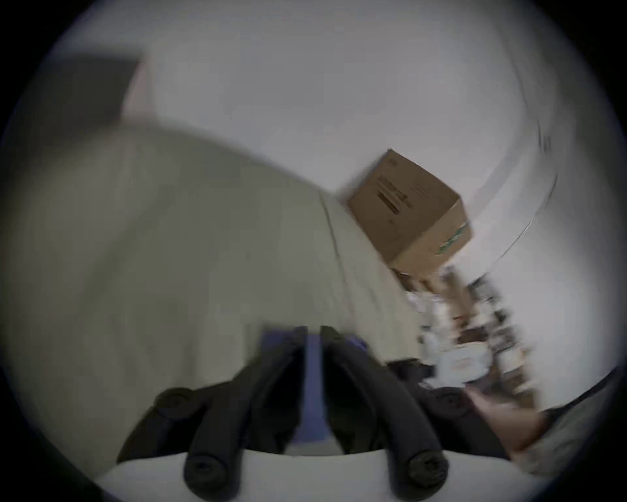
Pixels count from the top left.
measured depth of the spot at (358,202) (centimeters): 116.5
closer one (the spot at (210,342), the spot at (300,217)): spot at (210,342)
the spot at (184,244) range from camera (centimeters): 24.7
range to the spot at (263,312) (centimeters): 26.6
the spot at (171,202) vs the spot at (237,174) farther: spot at (237,174)
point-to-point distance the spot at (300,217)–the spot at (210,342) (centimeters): 44.8
